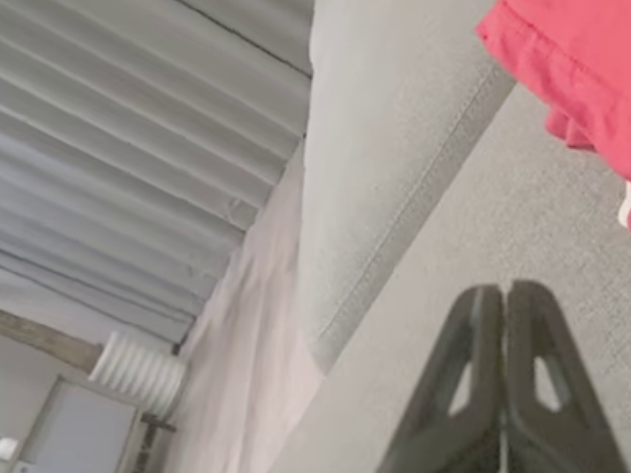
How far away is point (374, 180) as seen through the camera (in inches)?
28.91

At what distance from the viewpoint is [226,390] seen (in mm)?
2895

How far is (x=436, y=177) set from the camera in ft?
2.187

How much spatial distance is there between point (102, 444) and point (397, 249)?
279.3 centimetres

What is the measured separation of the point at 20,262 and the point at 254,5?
1.787 metres

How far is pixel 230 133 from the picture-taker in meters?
4.168

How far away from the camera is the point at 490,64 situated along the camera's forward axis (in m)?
0.635

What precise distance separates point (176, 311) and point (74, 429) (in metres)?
1.421

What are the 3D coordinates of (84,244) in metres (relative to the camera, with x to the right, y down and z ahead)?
(-1.139, 0.043, 4.436)

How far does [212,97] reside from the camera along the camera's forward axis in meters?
4.091

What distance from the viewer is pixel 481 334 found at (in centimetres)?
9.2

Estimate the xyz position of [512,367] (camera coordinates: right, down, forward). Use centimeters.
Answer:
(2.1, 1.4, 8.6)

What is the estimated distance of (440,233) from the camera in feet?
1.399

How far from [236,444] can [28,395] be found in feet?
5.641

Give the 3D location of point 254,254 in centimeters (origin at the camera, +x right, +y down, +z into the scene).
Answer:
(-25.9, 8.1, 378.1)

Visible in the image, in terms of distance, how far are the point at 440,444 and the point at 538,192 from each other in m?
0.257

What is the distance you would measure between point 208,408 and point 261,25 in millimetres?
1850

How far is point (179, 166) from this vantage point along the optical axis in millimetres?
4245
